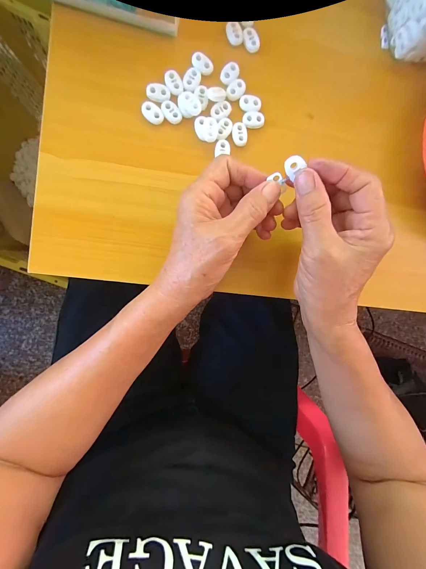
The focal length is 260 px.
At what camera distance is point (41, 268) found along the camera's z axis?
0.785ft

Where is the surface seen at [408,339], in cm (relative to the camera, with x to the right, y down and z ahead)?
(70.2, 19.5, 91.5)

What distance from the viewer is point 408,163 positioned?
0.908 ft

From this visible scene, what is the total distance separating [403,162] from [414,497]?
0.34 metres

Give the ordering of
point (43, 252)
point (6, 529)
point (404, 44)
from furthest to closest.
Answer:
point (404, 44)
point (43, 252)
point (6, 529)

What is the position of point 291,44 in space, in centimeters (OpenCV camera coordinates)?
(8.4, -25.7, 27.4)

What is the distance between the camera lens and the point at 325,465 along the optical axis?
347 mm

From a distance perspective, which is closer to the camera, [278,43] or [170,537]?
[170,537]

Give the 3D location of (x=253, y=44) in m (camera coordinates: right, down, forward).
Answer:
(0.040, -0.243, 0.258)

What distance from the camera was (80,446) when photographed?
23.7cm

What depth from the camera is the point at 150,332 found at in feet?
0.72

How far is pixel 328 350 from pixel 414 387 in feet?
1.31

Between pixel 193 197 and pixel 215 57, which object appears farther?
pixel 215 57

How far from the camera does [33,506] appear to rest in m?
0.20

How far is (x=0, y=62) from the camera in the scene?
520mm

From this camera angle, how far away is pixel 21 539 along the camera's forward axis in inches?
7.22

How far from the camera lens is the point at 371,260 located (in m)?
0.19

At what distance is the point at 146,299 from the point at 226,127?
18.9 centimetres

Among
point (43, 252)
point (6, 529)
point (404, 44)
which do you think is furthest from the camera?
point (404, 44)

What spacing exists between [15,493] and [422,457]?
366mm

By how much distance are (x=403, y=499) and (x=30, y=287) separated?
2.810ft

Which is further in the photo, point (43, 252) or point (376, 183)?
point (43, 252)

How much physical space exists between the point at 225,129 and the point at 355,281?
7.54 inches
